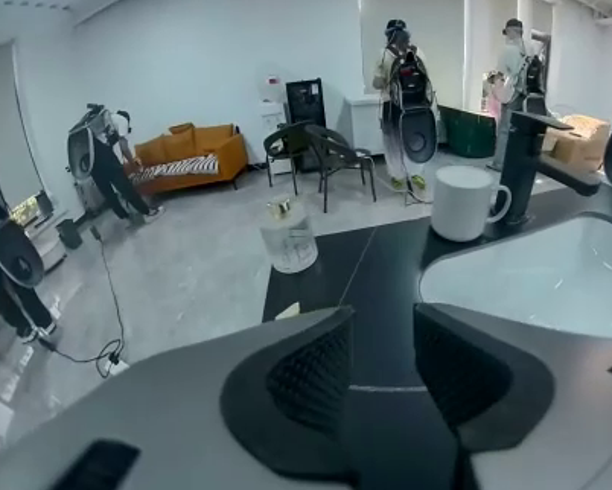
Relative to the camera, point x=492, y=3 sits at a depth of 1.29 m.
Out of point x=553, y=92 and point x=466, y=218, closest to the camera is point x=466, y=218.
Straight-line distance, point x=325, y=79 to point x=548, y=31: 3.90 m.
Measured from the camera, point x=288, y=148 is 2.06 m away.
